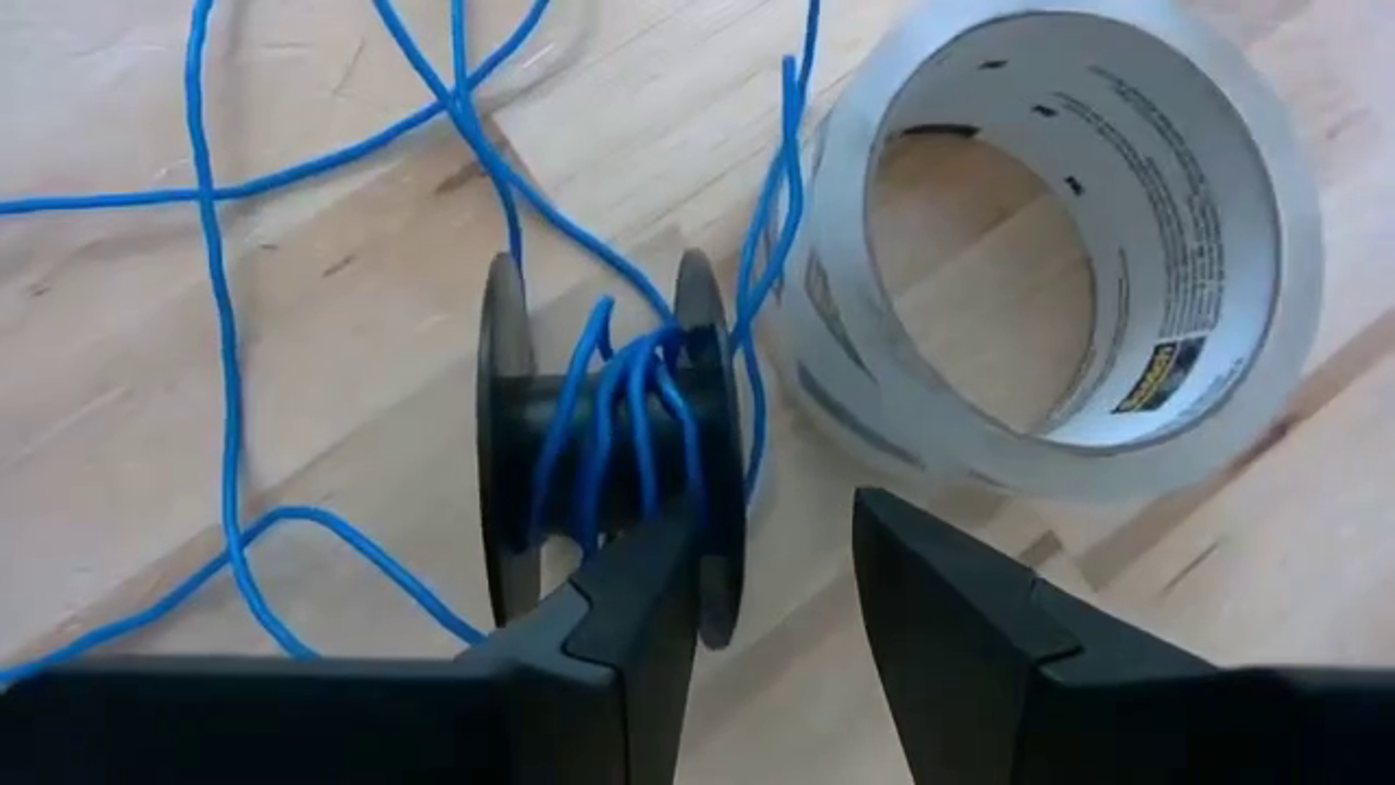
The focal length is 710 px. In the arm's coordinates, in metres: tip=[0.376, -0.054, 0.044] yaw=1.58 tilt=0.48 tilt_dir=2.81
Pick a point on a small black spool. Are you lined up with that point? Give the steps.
Small black spool: at (600, 467)
Spot straight below the gripper: (707, 506)
Offset right in the image ≈ -0.025 m
Offset up in the image ≈ 0.008 m
Image right, in the arm's axes = (cos(yaw), sin(yaw)) = (cos(1.58), sin(1.58)) = (-0.009, 1.000)
Image up, in the arm's axes = (-sin(yaw), cos(yaw)) = (-1.000, -0.009)
Move = offset right × image right + offset up × image up = -0.025 × (-0.009, 1.000) + 0.008 × (-1.000, -0.009) = (-0.008, -0.025) m
New position = tip + move = (0.376, -0.054) + (-0.008, -0.025) = (0.368, -0.079) m
Distance to move = √((-0.008)² + (-0.025)²) = 0.026 m
Lined up (within 0.02 m)? 0.026 ≥ 0.02, so no
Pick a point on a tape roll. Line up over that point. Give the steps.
Tape roll: at (1069, 243)
Spot straight below the gripper: (707, 506)
Offset right in the image ≈ 0.090 m
Offset up in the image ≈ 0.064 m
Image right, in the arm's axes = (cos(yaw), sin(yaw)) = (cos(1.58), sin(1.58)) = (-0.009, 1.000)
Image up, in the arm's axes = (-sin(yaw), cos(yaw)) = (-1.000, -0.009)
Move = offset right × image right + offset up × image up = 0.090 × (-0.009, 1.000) + 0.064 × (-1.000, -0.009) = (-0.065, 0.089) m
New position = tip + move = (0.376, -0.054) + (-0.065, 0.089) = (0.311, 0.035) m
Distance to move = √((-0.065)² + 0.089²) = 0.110 m
Lined up to begin with (within 0.02 m)? 0.110 ≥ 0.02, so no
